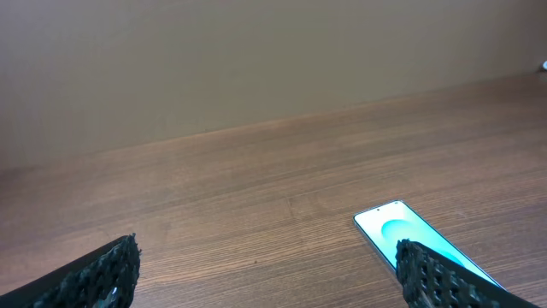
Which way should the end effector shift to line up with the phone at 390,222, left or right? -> Going by the photo, right.
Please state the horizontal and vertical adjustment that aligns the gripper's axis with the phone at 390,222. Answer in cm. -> You'd move 13.4 centimeters right and 13.8 centimeters down.
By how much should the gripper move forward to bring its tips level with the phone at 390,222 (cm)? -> 18.1 centimeters.
